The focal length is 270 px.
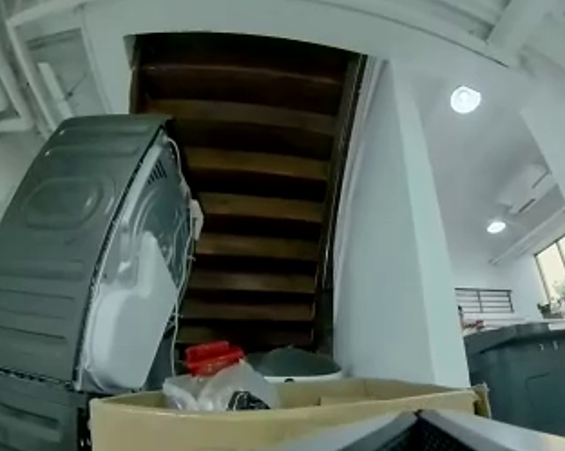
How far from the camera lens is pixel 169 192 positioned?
1.021 meters

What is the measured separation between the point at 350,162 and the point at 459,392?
166.0cm

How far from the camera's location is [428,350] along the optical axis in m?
0.487

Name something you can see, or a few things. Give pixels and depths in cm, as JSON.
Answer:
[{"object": "cardboard box", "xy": [256, 428], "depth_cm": 25.7}]

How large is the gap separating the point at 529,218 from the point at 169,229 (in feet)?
21.318

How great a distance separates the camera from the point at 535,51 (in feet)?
3.461

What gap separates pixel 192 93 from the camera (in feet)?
5.321

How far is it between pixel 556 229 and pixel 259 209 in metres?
6.194

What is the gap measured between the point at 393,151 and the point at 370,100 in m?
0.765

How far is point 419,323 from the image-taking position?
552mm

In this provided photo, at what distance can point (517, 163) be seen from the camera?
3.825 m

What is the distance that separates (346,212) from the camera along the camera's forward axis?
1.811 meters

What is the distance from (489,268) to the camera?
5.081 meters

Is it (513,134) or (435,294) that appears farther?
(513,134)

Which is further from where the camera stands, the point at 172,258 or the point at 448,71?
the point at 448,71

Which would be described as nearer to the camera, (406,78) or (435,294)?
(435,294)

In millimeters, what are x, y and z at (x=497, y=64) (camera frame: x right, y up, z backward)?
(953, 892, -1031)

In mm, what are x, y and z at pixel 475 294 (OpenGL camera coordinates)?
(4044, -1410, -4725)
